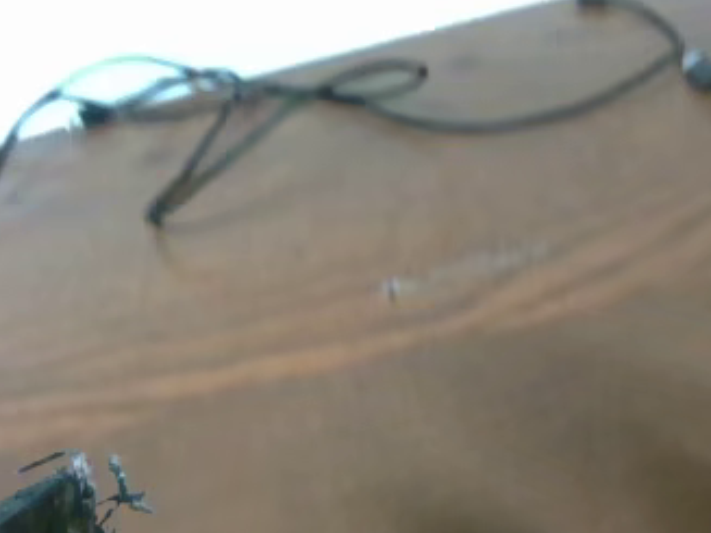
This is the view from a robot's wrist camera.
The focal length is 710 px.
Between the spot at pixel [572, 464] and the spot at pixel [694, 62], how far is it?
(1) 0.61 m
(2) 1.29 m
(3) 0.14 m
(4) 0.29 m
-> 4
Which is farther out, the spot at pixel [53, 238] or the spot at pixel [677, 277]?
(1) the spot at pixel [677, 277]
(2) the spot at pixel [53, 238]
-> 2
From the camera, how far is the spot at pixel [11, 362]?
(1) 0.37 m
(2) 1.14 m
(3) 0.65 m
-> 1
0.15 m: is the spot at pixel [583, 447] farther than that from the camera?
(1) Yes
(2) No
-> 1
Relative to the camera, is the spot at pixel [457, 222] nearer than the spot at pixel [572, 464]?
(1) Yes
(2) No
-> 2
